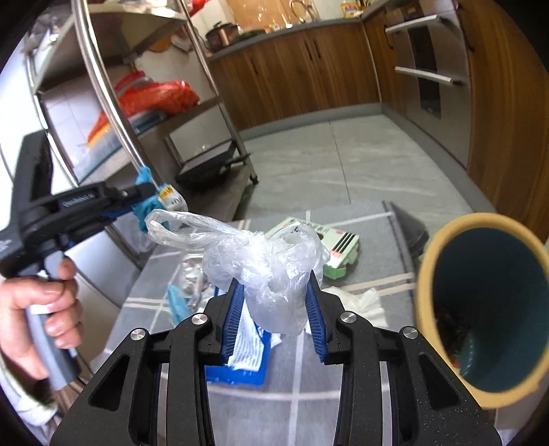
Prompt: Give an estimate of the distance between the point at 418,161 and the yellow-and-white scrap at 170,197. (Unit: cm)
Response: 97.1 cm

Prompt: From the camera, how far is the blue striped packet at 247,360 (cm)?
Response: 17.4 cm

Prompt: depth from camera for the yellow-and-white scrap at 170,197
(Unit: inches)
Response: 7.1 in

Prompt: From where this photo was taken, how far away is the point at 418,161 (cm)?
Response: 75.5 cm

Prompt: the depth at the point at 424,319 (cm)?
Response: 14.9 cm

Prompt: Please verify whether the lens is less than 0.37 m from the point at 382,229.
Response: yes

